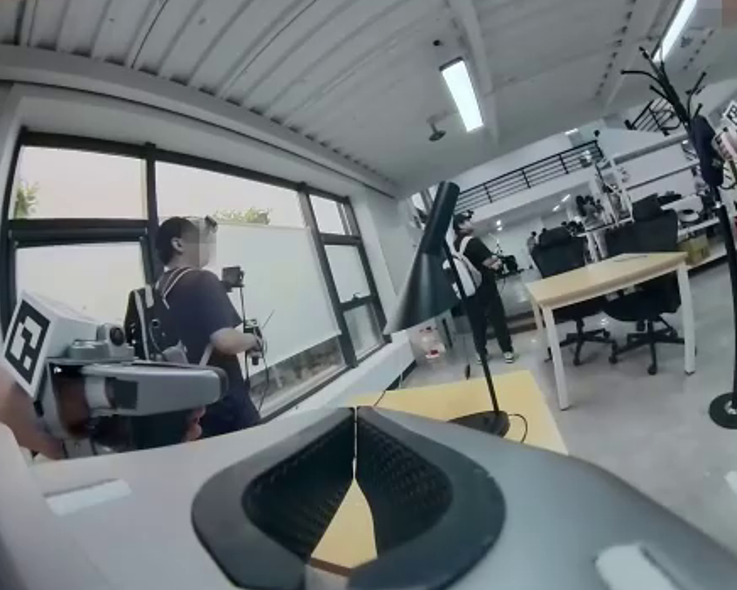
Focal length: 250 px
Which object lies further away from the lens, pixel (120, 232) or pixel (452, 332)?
pixel (452, 332)
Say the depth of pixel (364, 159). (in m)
~3.27 m
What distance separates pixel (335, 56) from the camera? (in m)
~1.51 m
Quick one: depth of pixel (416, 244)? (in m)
~3.31 m
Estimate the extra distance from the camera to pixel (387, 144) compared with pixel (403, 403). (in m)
~2.30 m
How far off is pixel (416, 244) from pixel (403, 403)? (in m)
~2.80 m
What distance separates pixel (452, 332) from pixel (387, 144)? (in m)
~2.75 m
